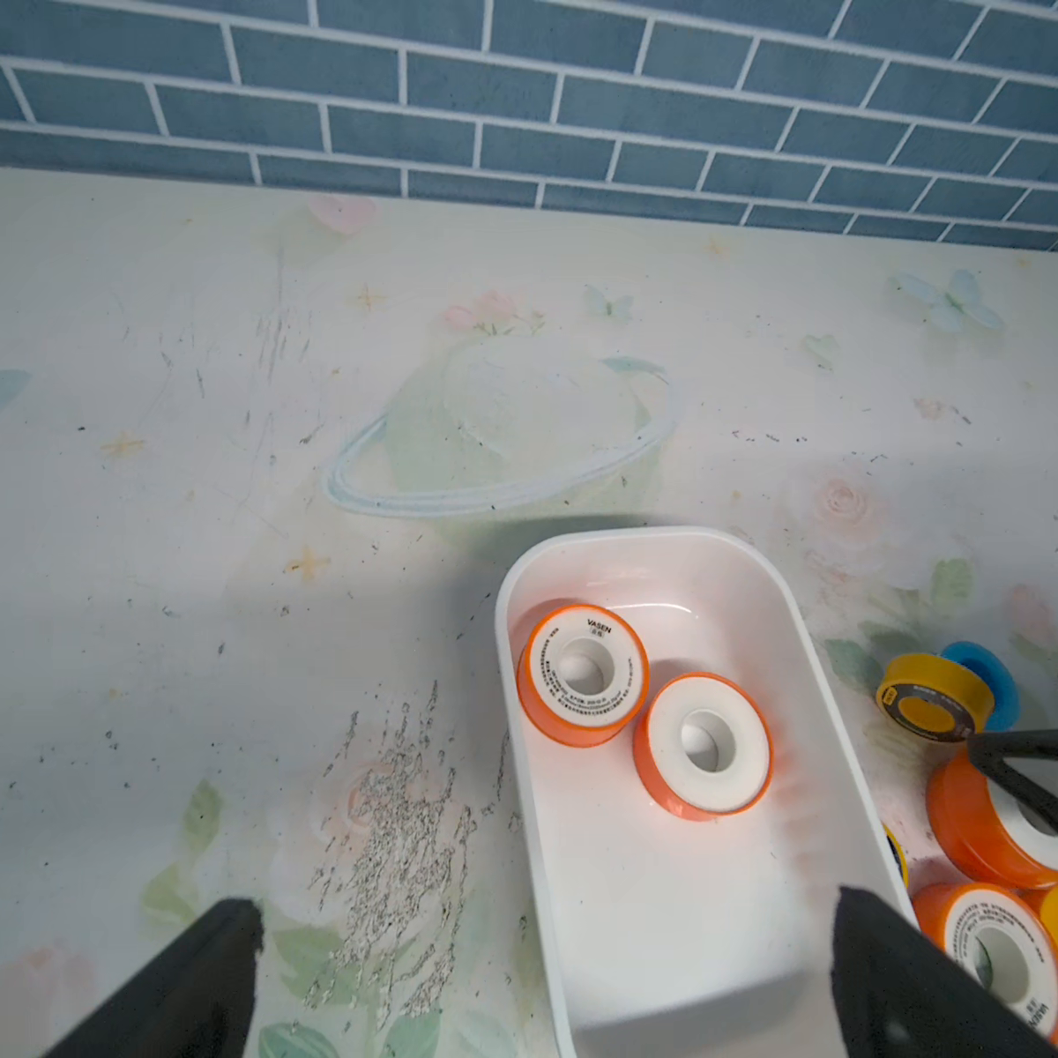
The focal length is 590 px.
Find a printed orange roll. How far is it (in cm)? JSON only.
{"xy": [581, 677], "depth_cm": 33.8}
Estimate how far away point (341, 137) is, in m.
0.500
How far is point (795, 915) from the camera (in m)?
0.314
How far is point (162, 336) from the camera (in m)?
0.412
